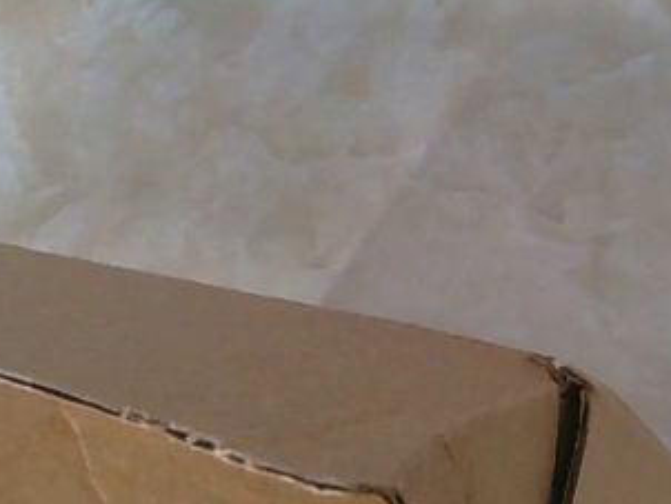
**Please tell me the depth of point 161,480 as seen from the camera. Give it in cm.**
Around 13.5 cm.

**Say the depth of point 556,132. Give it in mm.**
Around 287 mm.

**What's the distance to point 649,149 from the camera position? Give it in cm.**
Around 27.0 cm.

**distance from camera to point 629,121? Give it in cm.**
Around 27.6 cm.

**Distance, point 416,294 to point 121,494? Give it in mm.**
Around 168 mm.

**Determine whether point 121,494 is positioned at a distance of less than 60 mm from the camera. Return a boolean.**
False

